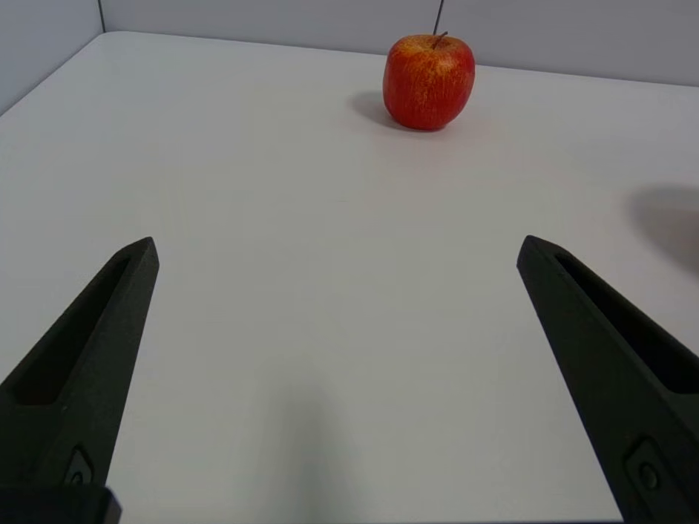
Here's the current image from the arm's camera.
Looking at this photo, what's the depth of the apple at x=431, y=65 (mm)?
Looks like 392 mm.
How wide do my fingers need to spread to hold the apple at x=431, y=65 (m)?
Best guess: 0.076 m.
